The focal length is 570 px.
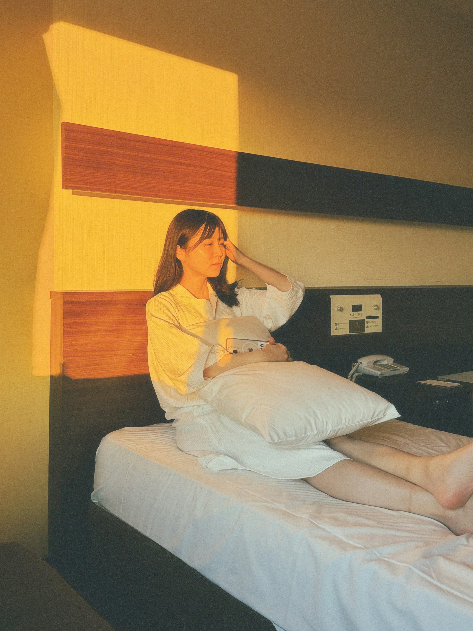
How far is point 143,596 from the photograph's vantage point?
5.33ft

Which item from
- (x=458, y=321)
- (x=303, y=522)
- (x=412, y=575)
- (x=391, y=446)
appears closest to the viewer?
(x=412, y=575)

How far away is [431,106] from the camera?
3.15 metres

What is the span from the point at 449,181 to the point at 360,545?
8.67 ft

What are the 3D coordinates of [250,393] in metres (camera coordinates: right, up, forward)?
(0.04, -0.21, 1.54)

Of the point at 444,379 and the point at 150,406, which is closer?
the point at 150,406

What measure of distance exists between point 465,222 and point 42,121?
238 cm

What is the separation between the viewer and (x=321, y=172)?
8.36ft

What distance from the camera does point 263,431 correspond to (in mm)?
1417

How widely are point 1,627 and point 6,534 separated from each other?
0.95 metres

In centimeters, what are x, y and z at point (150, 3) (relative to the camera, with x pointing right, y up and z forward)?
(-32, 117, 204)

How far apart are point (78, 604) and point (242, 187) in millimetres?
1622

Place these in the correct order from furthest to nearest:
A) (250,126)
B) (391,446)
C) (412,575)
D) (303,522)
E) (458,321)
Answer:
(458,321)
(250,126)
(391,446)
(303,522)
(412,575)

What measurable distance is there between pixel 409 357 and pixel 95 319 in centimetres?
163

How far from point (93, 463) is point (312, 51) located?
6.62ft

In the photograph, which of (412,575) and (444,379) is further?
(444,379)

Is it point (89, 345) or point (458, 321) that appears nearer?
point (89, 345)

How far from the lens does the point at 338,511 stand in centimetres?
133

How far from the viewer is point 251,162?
2311mm

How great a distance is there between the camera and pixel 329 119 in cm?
267

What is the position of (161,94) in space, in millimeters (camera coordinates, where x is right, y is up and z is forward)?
(-284, 837, 2097)

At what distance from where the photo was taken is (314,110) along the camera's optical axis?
2.61 meters

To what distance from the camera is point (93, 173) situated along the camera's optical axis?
6.26ft
